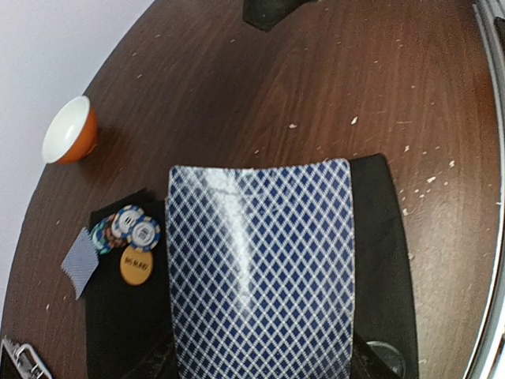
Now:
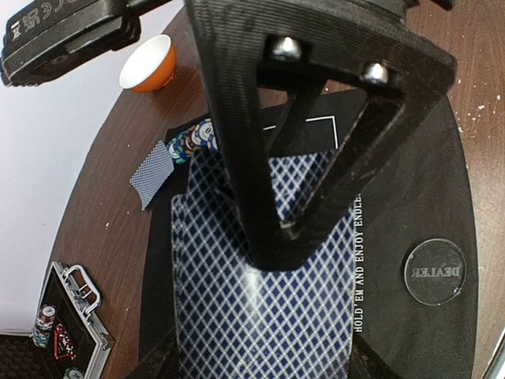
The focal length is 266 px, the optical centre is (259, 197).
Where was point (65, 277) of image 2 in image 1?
[17, 357]
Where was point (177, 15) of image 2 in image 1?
[106, 63]
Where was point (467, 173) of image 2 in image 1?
[409, 266]
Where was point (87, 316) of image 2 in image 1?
out of view
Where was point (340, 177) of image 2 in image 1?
moved
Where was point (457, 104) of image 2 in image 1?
[402, 180]
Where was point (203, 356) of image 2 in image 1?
moved
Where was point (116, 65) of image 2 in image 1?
[43, 126]
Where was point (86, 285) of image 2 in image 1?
[37, 366]
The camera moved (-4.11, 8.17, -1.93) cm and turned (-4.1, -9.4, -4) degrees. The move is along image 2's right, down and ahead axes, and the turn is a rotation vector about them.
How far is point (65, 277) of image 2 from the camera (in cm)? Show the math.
Same point in image 1: (17, 357)
Lens distortion: too large to triangulate
Depth by eye ≈ 35.9 cm
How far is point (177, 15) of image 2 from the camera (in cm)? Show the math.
Same point in image 1: (106, 63)
Lens distortion: too large to triangulate
Depth by eye ≈ 50.0 cm
